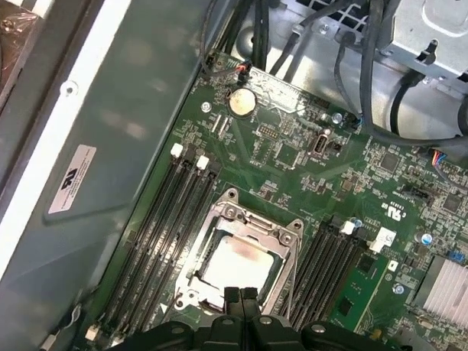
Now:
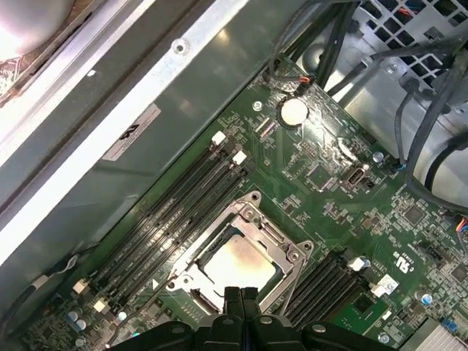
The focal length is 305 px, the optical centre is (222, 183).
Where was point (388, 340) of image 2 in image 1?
[402, 290]
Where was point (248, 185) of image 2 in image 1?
[221, 185]
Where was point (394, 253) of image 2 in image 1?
[383, 205]
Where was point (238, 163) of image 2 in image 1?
[203, 167]
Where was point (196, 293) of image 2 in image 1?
[205, 304]
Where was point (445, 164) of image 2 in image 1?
[405, 104]
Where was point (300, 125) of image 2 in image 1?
[252, 112]
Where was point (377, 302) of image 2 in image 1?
[378, 258]
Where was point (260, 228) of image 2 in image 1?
[245, 222]
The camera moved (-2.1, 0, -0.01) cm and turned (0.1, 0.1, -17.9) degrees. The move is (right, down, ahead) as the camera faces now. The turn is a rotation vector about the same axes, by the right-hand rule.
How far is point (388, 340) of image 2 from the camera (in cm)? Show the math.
Same point in image 1: (402, 290)
Lens distortion: small
With the camera's turn undone = (402, 290) rotated by (-0.1, -0.1, 17.9) degrees = (360, 341)
Disparity in x = 360 - 388 = -28 px
Pixels from centre = 360 - 222 = 138 px
Depth = (focal length · move right - pixels from centre · move ahead) / disparity = (305 · (-2.1) - 138 · (-0.01)) / (-28) = (-640.5 - (-1.38)) / (-28) = -639.12 / (-28) = 22.8 cm
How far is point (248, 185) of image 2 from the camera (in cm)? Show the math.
Same point in image 1: (221, 185)
Lens distortion: small
With the camera's turn undone = (221, 185) rotated by (-0.1, -0.1, 17.9) degrees = (220, 185)
Disparity in x = 220 - 248 = -28 px
Pixels from centre = 220 - 222 = -2 px
Depth = (focal length · move right - pixels from centre · move ahead) / disparity = (305 · (-2.1) - (-2) · (-0.01)) / (-28) = (-640.5 - 0.02) / (-28) = -640.52 / (-28) = 22.9 cm
